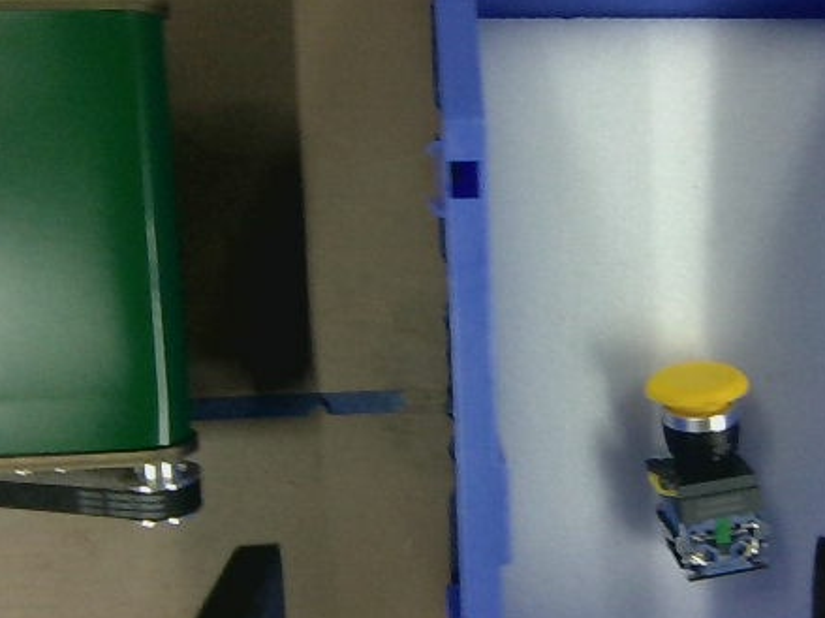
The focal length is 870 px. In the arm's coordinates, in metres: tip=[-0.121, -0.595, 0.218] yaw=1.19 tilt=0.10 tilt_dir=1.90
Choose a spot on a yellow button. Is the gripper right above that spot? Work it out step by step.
Yellow button: pixel (703, 387)
Going straight down, the gripper lands at: (499, 440)
Error right in the image ≈ 0.086 m
Error up in the image ≈ -0.004 m
Image right, in the arm's axes = (cos(yaw), sin(yaw)) = (cos(1.19), sin(1.19)) = (0.372, 0.928)
Image up, in the arm's axes = (-sin(yaw), cos(yaw)) = (-0.928, 0.372)
Move = error right * image right + error up * image up = 0.086 * (0.372, 0.928) + (-0.004) * (-0.928, 0.372) = (0.036, 0.078) m
New position = tip + move = (-0.121, -0.595) + (0.036, 0.078) = (-0.085, -0.517) m
Distance to move = sqrt(0.036^2 + 0.078^2) = 0.086 m
Lined up (within 0.02 m)? 0.086 >= 0.02, so no
